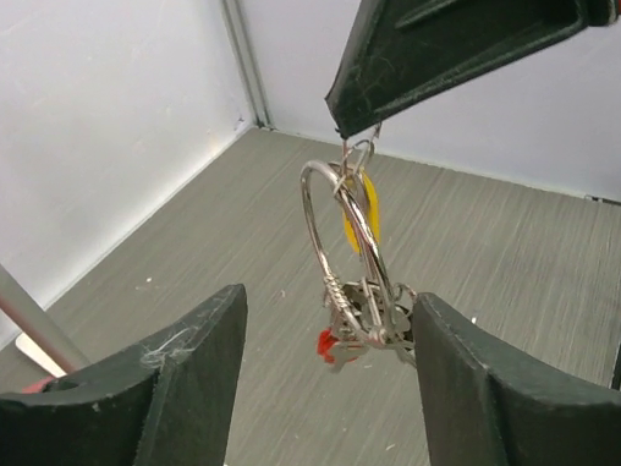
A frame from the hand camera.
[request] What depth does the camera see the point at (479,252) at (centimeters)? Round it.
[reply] 63 cm, roughly.
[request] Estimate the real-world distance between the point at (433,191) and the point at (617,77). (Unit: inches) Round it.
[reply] Estimated: 11 in.
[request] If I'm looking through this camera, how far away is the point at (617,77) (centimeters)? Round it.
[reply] Its depth is about 61 cm.
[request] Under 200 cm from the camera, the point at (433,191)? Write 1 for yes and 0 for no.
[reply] 1
